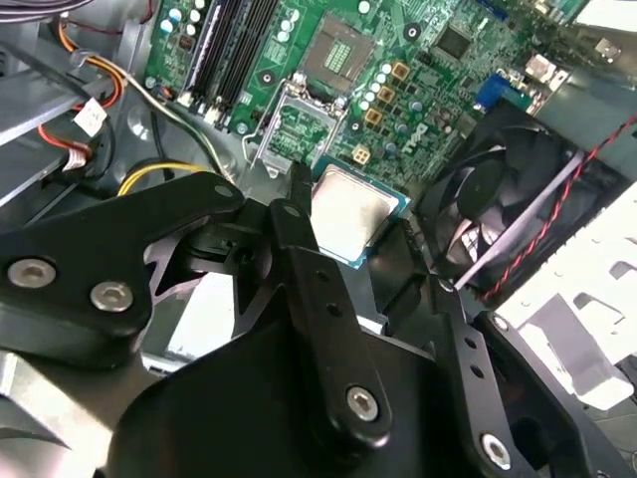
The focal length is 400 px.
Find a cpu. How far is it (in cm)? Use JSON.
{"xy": [348, 211], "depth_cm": 14.8}
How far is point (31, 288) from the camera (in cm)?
5.9
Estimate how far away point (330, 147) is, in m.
0.314
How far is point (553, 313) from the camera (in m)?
0.347
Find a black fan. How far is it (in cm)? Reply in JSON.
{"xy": [502, 205], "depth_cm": 21.0}
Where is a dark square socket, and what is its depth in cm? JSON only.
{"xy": [338, 56], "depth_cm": 27.4}
